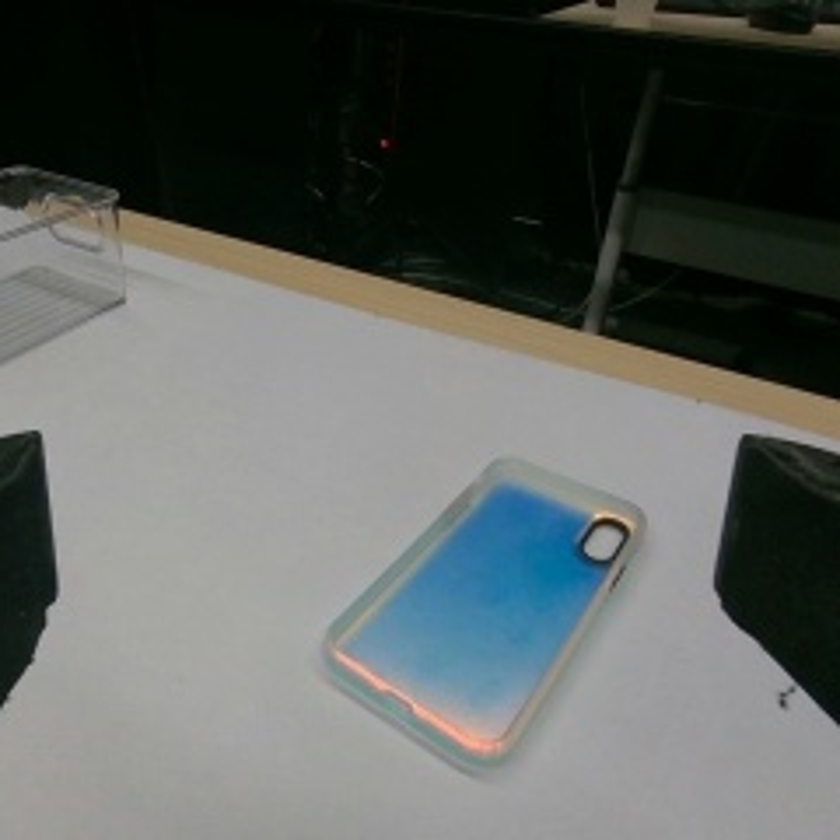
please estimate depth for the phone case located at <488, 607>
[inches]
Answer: About 11.6 in
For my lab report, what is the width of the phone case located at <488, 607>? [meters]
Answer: About 0.075 m
